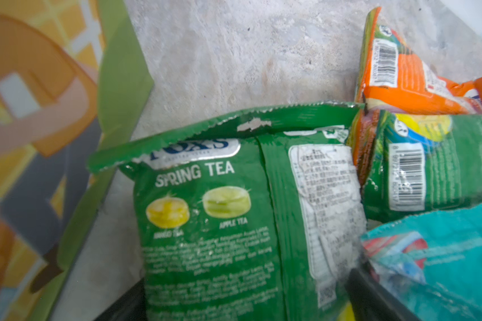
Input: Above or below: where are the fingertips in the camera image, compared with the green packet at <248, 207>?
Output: Below
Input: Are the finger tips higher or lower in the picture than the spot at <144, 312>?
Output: Higher
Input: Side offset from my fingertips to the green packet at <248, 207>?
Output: Left by 0.1 inches
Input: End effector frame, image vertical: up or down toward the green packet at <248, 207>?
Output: Up
